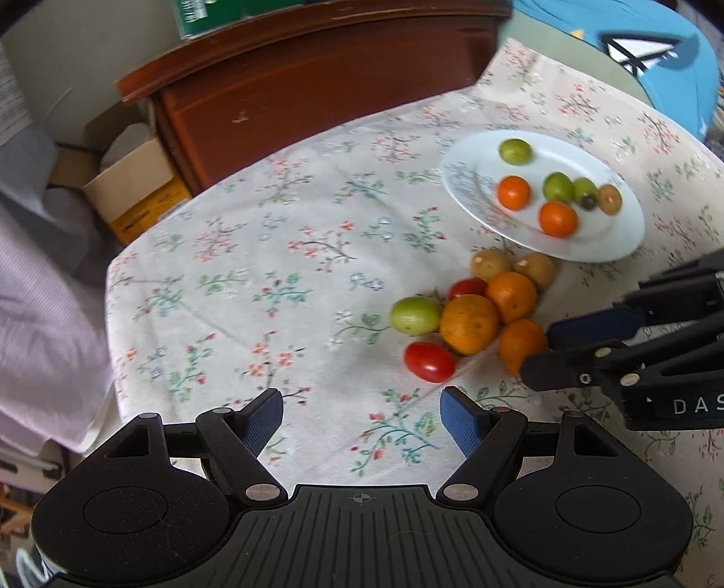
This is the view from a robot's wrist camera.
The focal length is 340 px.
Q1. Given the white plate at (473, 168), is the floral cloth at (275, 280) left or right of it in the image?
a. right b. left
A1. b.

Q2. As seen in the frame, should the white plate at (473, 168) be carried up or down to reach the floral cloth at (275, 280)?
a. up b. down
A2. b.

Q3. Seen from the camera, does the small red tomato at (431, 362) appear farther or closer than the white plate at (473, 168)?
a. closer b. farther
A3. a.

